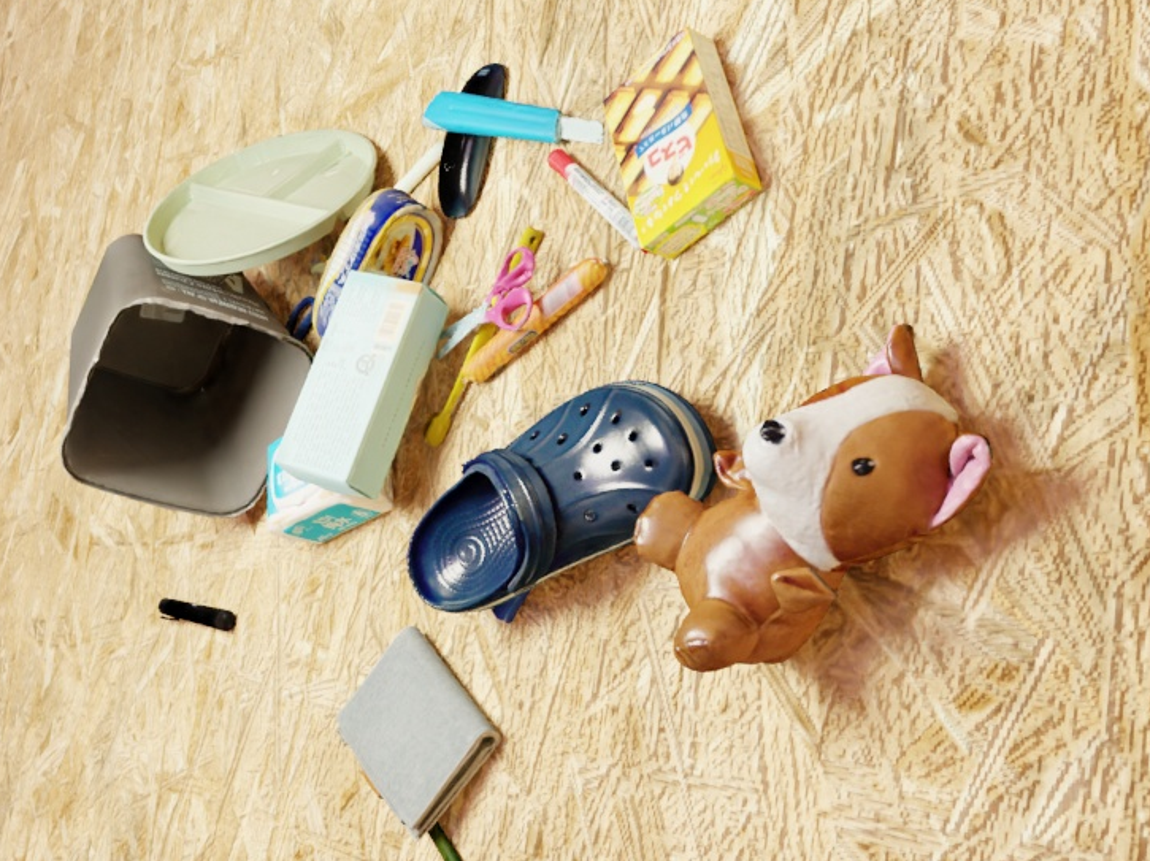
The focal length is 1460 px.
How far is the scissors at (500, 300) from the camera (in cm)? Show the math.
Opposite edges: (527, 247), (438, 358)
Physical size parallel to the image plane ≈ 11.0 cm
Size in the image = √((527 - 438)² + (358 - 247)²) = 142 px
Distance from the camera = focal length · physical size / size in the image = 1460 · 11.0 / 142 = 113.1 cm
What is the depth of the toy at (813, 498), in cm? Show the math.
Opposite edges: (677, 660), (987, 441)
Physical size parallel to the image plane ≈ 20.6 cm
Size in the image = √((987 - 677)² + (660 - 441)²) = 380 px
Distance from the camera = focal length · physical size / size in the image = 1460 · 20.6 / 380 = 79.1 cm
